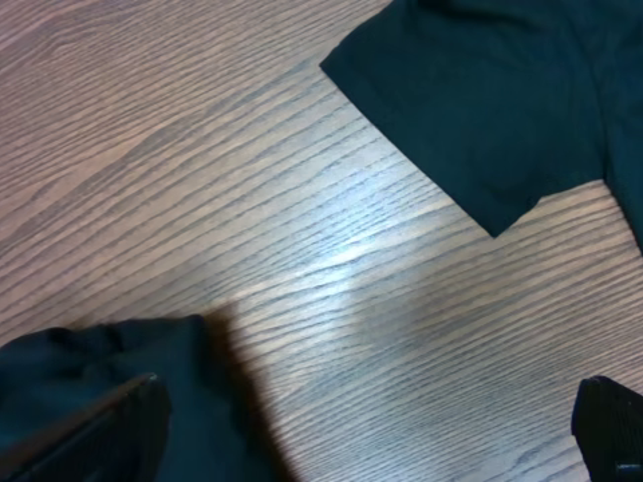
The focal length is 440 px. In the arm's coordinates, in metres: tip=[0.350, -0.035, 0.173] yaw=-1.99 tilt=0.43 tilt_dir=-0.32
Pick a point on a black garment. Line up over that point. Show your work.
Black garment: at (537, 95)
Where the gripper would land: (385, 293)
Error right in the image ~ 0.093 m
Error up in the image ~ 0.125 m
Image right, in the arm's axes = (cos(yaw), sin(yaw)) = (cos(-1.99), sin(-1.99)) = (-0.407, -0.913)
Image up, in the arm's axes = (-sin(yaw), cos(yaw)) = (0.913, -0.407)
Move = error right * image right + error up * image up = 0.093 * (-0.407, -0.913) + 0.125 * (0.913, -0.407) = (0.076, -0.136) m
New position = tip + move = (0.350, -0.035) + (0.076, -0.136) = (0.426, -0.171) m
Length of the move = sqrt(0.076**2 + (-0.136)**2) = 0.156 m
Lined up before moving (within 0.02 m)? 0.156 >= 0.02, so no
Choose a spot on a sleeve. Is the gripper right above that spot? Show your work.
Sleeve: at (462, 72)
Where the gripper would land: (385, 293)
Error right in the image ~ 0.047 m
Error up in the image ~ 0.139 m
Image right, in the arm's axes = (cos(yaw), sin(yaw)) = (cos(-1.99), sin(-1.99)) = (-0.407, -0.913)
Image up, in the arm's axes = (-sin(yaw), cos(yaw)) = (0.913, -0.407)
Move = error right * image right + error up * image up = 0.047 * (-0.407, -0.913) + 0.139 * (0.913, -0.407) = (0.108, -0.099) m
New position = tip + move = (0.350, -0.035) + (0.108, -0.099) = (0.458, -0.134) m
Length of the move = sqrt(0.108**2 + (-0.099)**2) = 0.147 m
Lined up (within 0.02 m)? 0.147 >= 0.02, so no
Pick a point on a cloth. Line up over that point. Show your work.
Cloth: at (16, 388)
Where the gripper would land: (385, 293)
Error right in the image ~ -0.230 m
Error up in the image ~ -0.061 m
Image right, in the arm's axes = (cos(yaw), sin(yaw)) = (cos(-1.99), sin(-1.99)) = (-0.407, -0.913)
Image up, in the arm's axes = (-sin(yaw), cos(yaw)) = (0.913, -0.407)
Move = error right * image right + error up * image up = -0.230 * (-0.407, -0.913) + (-0.061) * (0.913, -0.407) = (0.038, 0.235) m
New position = tip + move = (0.350, -0.035) + (0.038, 0.235) = (0.388, 0.200) m
Length of the move = sqrt(0.038**2 + 0.235**2) = 0.238 m
Lined up before moving (within 0.02 m)? 0.238 >= 0.02, so no
